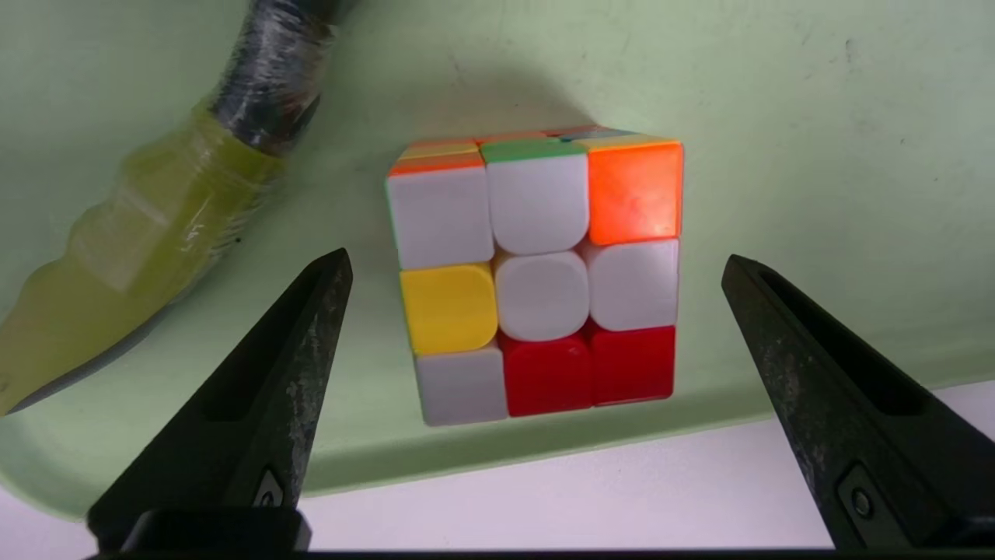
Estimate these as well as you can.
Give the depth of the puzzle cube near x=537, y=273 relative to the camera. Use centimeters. Depth: 9.6 centimeters.
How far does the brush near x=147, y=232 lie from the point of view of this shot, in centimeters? Maybe 11.2 centimeters.
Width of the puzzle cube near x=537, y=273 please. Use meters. roughly 0.018 meters
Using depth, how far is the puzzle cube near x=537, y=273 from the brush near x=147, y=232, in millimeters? ~89 millimeters
